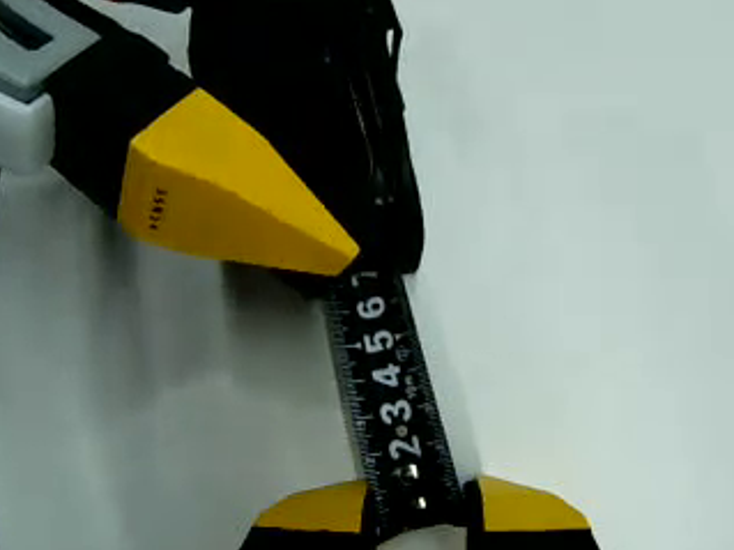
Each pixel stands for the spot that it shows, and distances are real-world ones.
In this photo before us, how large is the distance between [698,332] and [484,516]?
0.300 feet

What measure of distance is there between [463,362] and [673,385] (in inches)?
2.54

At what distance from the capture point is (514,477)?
0.124 meters

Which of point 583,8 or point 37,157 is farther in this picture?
point 583,8

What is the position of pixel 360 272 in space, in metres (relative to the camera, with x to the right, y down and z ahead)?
(-0.002, -0.001, 0.132)

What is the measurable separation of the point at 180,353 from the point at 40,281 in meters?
0.084

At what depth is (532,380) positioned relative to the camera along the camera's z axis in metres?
0.132

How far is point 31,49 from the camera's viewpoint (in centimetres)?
7.7

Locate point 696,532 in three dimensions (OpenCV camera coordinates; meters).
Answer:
(0.094, 0.080, 0.106)

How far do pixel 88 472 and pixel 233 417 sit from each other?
0.067 m

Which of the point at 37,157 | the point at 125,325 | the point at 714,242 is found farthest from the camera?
the point at 125,325

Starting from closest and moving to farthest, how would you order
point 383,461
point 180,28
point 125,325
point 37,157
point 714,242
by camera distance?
point 37,157 → point 383,461 → point 714,242 → point 125,325 → point 180,28

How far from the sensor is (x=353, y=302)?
126mm

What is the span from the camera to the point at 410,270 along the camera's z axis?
0.459 ft

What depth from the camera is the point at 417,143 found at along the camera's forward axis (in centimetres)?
16.2

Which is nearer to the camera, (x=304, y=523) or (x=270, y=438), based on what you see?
(x=304, y=523)

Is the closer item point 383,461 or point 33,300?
point 383,461

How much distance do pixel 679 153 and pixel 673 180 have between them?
13 millimetres

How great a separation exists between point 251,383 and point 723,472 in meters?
0.149

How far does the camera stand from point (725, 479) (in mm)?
109

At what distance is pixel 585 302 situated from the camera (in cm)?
13.5

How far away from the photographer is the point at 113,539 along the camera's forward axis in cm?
13.8

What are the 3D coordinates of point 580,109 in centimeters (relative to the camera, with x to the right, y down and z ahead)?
(7.6, -5.9, 15.5)
